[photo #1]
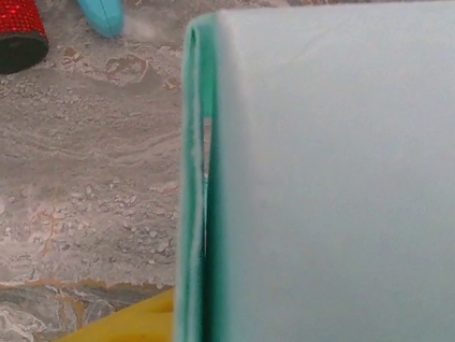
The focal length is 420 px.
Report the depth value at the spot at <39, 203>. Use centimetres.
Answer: 19.9
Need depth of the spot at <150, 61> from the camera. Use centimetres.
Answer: 22.2
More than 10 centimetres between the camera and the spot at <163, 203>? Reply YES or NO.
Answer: YES
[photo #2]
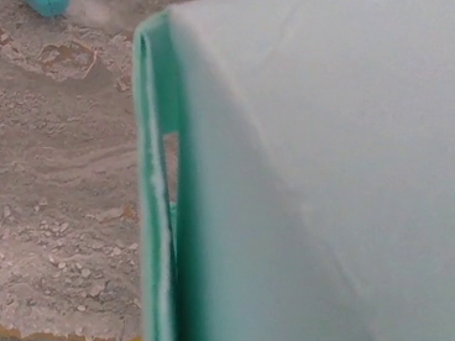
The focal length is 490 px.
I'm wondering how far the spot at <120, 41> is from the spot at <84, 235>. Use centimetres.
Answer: 8.3
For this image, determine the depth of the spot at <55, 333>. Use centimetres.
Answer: 17.8
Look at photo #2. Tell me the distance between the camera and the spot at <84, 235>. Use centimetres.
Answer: 18.7
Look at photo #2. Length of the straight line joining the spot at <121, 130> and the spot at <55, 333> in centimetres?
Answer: 8.4
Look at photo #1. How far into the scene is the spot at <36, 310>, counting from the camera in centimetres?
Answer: 19.2
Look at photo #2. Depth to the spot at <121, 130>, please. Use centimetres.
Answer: 19.8
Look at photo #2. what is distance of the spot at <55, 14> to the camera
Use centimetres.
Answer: 18.8
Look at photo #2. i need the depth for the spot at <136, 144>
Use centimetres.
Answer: 19.9
